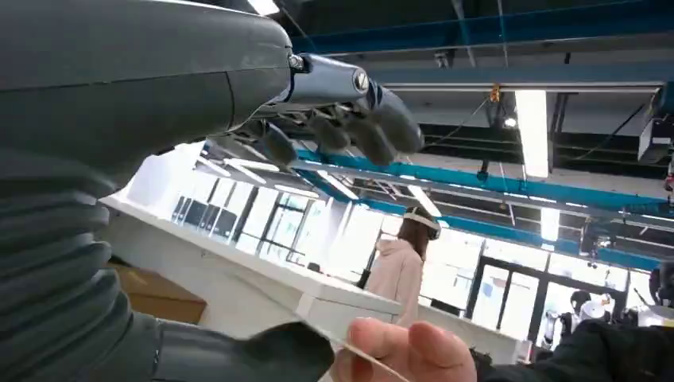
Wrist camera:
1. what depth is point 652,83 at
1.79 m
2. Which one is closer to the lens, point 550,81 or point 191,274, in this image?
point 191,274
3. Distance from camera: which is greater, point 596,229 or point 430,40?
point 596,229
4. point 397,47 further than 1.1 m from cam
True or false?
true
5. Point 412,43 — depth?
2.36 m
